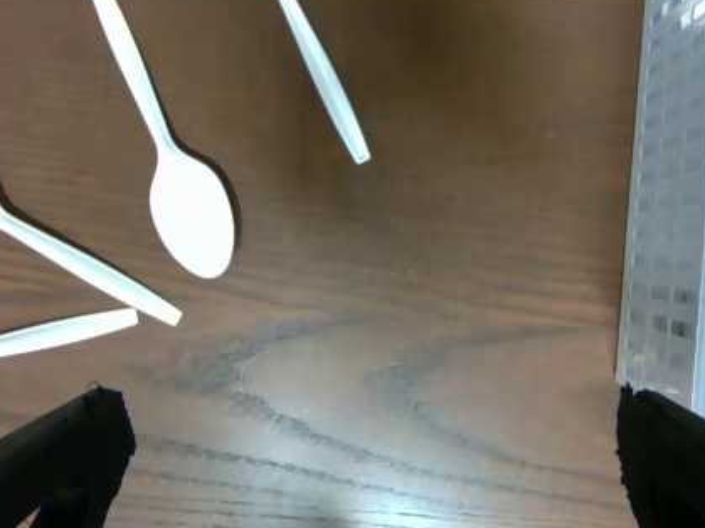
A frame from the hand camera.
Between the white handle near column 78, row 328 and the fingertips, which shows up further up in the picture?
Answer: the white handle near column 78, row 328
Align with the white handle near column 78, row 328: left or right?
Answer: left
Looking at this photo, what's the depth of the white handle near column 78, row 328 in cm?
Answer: 27.5 cm
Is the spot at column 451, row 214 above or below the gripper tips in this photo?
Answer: above
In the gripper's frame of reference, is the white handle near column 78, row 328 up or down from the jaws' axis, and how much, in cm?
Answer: 9.5 cm down
